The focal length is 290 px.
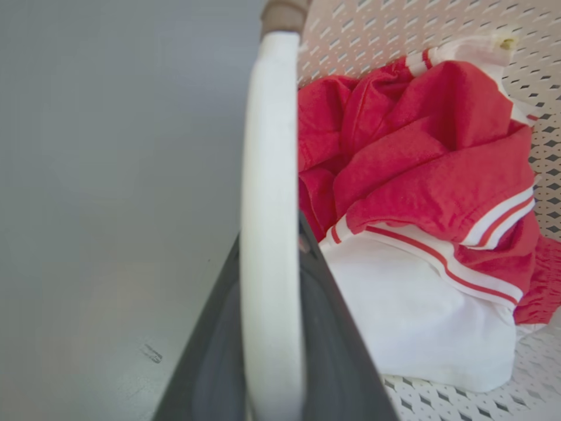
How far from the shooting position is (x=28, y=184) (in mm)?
263

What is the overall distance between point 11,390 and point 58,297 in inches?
3.87

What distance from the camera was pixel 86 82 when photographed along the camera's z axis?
0.925 feet

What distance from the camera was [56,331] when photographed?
0.884 ft

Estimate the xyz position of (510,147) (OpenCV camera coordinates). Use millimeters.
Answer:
(117, -32, 146)

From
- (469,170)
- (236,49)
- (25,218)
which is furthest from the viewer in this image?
(236,49)

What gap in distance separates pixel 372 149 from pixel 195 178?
0.220 metres

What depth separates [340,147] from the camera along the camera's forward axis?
0.165 meters

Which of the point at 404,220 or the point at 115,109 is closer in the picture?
the point at 404,220

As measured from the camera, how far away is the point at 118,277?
29.1 centimetres

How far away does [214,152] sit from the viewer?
0.315 m

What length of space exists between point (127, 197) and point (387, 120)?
0.867ft

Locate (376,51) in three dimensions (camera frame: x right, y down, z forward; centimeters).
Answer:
(5.2, -8.6, 15.3)

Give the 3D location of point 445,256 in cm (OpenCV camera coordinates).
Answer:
(8.4, 2.3, 14.9)

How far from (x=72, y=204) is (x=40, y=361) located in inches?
6.28

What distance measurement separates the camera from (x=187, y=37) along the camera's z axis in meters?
0.317

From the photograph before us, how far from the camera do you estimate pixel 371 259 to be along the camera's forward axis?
0.504ft

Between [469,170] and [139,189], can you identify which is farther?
[139,189]

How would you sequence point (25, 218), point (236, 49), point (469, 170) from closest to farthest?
point (469, 170), point (25, 218), point (236, 49)

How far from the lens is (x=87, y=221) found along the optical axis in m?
0.281

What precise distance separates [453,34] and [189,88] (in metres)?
0.263

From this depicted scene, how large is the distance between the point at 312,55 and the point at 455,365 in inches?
7.38

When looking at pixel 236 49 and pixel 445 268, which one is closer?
pixel 445 268
